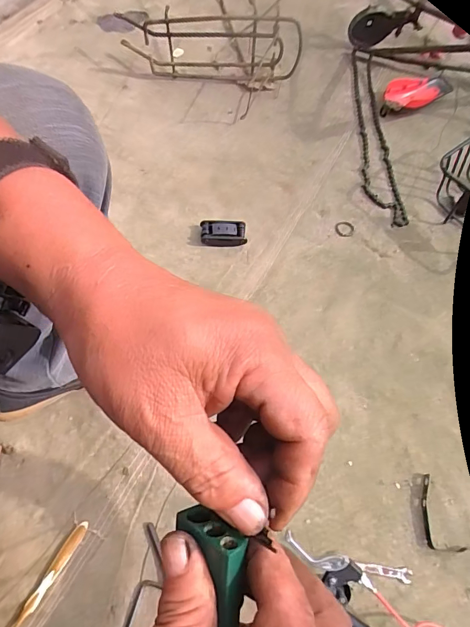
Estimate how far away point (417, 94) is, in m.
0.902
